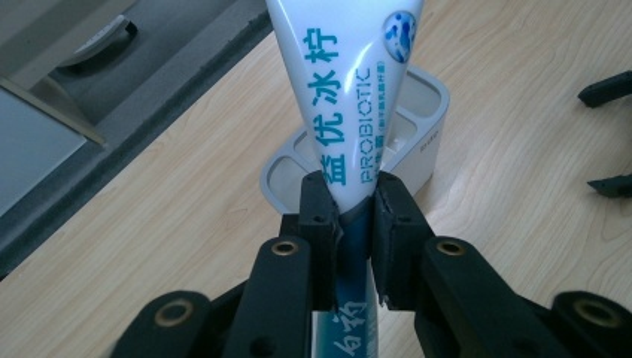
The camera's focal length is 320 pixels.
> Which sits further from the lens, the spot at (491, 215) or the spot at (228, 169)?
[A] the spot at (228, 169)
[B] the spot at (491, 215)
[A]
> Estimate the camera's range to the spot at (598, 249).
[A] 0.266 m
[B] 0.516 m
[A]
> Find the depth of the spot at (562, 58).
[A] 0.738 m
[B] 0.162 m
[C] 0.346 m
[C]
> Measure the spot at (562, 58) to the spot at (598, 249), straight line.
[A] 0.207 m
[B] 0.402 m
[A]
> How far away from the viewer does the spot at (588, 100) sit?
[A] 0.550 m
[B] 0.309 m
[B]
> In the actual world, the spot at (491, 215) is how far from the spot at (588, 100)?
[A] 0.072 m
[B] 0.149 m
[C] 0.309 m
[B]
